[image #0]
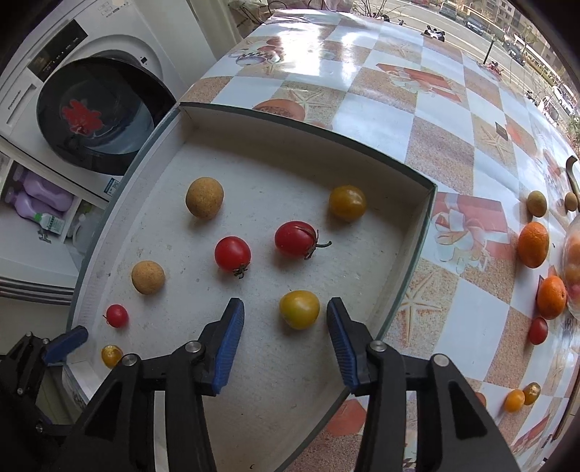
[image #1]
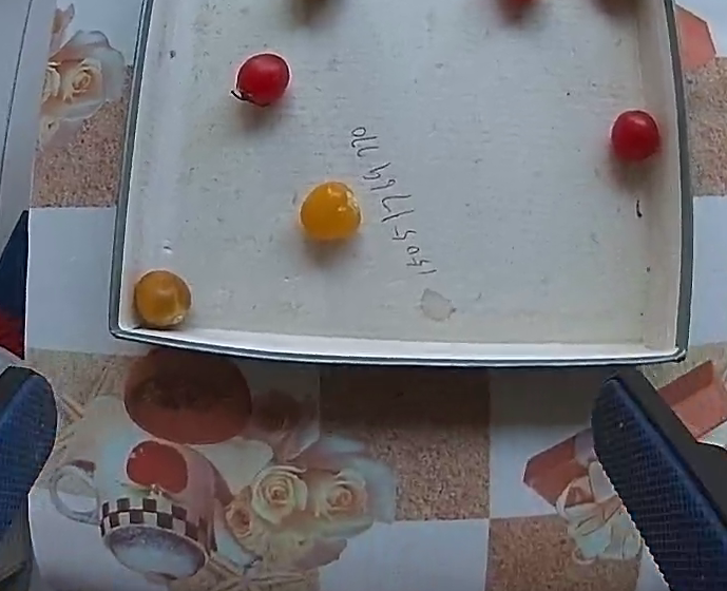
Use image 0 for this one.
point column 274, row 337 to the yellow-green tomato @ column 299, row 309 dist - 3.0 centimetres.
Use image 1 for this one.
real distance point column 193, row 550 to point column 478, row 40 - 24.2 centimetres.
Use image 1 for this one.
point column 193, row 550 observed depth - 25.2 centimetres.
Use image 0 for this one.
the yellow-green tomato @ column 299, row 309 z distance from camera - 11.3 centimetres.
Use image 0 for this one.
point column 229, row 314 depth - 10.3 centimetres.
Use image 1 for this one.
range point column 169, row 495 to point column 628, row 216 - 21.8 centimetres.
